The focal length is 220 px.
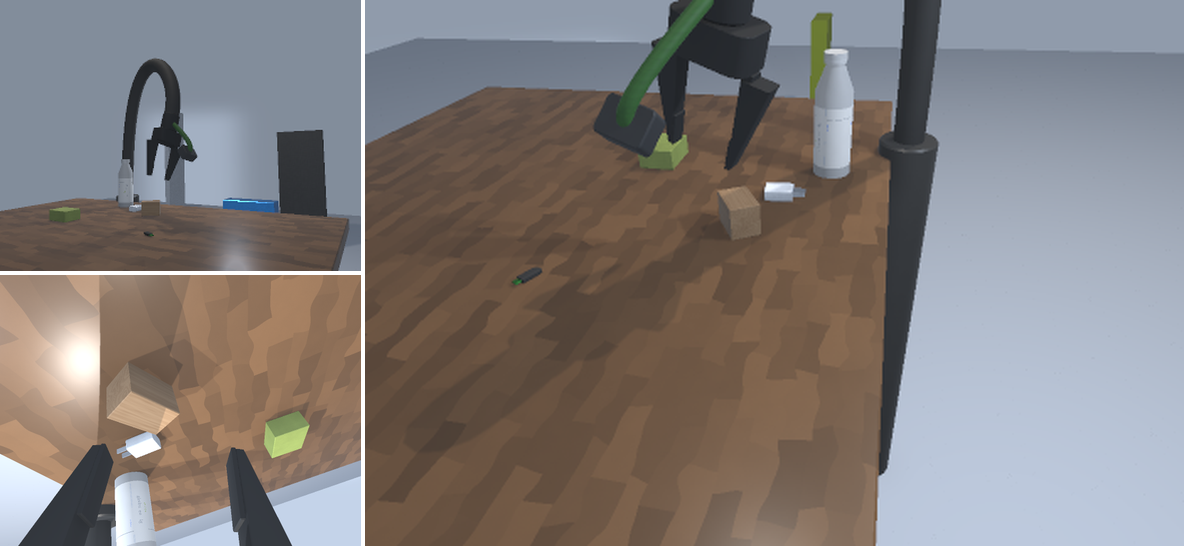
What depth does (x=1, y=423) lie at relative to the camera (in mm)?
221

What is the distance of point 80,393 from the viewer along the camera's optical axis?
0.705 feet

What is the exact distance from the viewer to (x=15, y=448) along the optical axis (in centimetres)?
25.1

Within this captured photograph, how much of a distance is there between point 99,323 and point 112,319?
0.036 ft

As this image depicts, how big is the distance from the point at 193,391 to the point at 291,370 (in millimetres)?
121

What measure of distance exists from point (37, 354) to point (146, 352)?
86 mm

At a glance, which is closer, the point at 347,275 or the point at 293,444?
the point at 347,275

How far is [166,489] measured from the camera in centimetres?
42.9

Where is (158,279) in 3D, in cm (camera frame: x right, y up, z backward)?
(-1.5, 9.3, -15.6)

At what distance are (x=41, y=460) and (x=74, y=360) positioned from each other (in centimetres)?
15.8

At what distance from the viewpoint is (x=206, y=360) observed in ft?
0.718

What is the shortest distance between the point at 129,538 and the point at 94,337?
0.248 meters

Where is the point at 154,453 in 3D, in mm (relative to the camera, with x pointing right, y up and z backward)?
(-37, -62, -322)

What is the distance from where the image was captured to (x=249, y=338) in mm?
211

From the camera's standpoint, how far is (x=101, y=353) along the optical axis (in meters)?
0.189

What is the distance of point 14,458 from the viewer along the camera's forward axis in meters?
0.262

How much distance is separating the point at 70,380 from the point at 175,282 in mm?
123

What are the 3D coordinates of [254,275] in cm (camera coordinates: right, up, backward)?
(5.7, 10.5, -16.7)

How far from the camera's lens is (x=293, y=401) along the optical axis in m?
0.307
